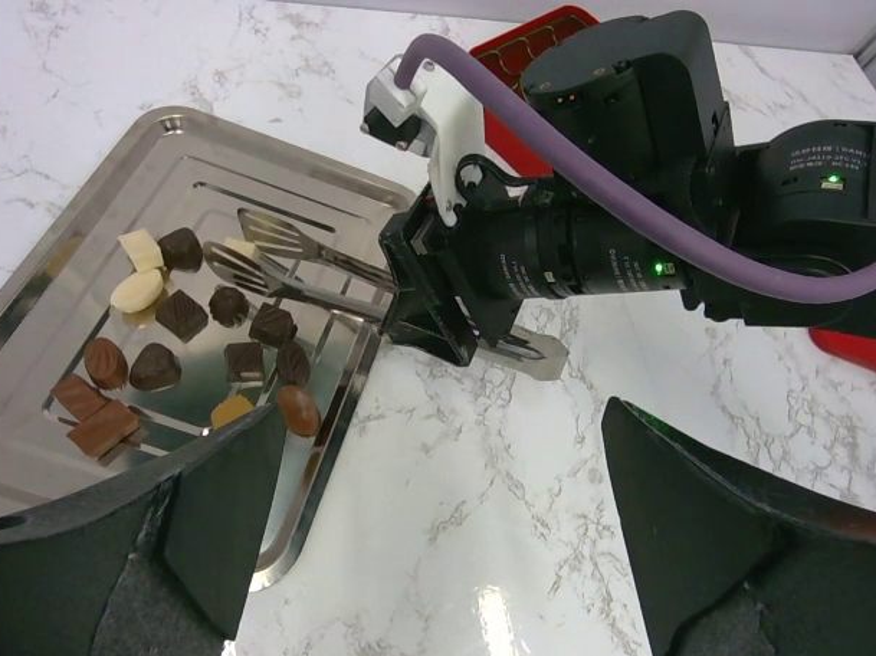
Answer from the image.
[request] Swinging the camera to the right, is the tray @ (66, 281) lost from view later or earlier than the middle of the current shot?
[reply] earlier
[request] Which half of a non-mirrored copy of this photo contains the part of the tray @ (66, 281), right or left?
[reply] left
